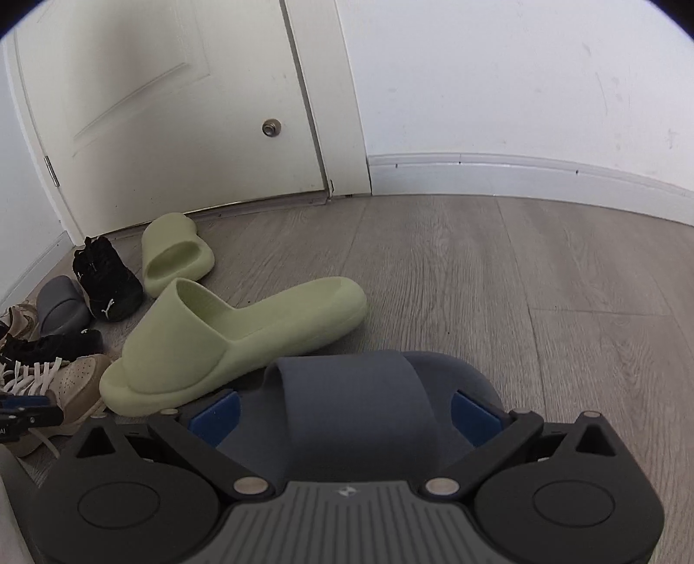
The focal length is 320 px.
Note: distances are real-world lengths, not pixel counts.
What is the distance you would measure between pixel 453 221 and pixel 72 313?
22.68 inches

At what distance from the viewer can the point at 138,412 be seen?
0.698 ft

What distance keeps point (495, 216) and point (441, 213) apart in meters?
0.074

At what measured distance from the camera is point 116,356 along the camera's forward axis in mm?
317

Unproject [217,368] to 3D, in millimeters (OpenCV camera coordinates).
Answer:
(-99, 41, 223)

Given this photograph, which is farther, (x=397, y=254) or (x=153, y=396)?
(x=397, y=254)

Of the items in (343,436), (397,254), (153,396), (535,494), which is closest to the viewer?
(535,494)

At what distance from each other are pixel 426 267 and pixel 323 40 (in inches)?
13.74

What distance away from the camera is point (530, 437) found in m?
0.070

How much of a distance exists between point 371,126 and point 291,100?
129 mm

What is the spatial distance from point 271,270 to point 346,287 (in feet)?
0.499

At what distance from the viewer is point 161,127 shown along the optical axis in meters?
0.461

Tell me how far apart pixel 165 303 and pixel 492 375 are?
0.825 feet

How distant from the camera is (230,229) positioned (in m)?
0.491

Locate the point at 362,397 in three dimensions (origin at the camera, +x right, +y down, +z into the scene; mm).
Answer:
(6, 41, 154)

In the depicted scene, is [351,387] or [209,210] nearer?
[351,387]

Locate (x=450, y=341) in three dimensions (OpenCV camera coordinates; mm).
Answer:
(81, 23, 257)

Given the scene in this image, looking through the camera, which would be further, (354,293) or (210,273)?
(210,273)

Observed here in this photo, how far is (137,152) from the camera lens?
1.653 ft

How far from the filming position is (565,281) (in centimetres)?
28.2

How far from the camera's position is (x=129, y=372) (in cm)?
20.9

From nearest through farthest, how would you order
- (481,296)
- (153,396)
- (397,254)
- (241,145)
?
(153,396) → (481,296) → (397,254) → (241,145)

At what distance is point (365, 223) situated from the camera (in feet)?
1.383
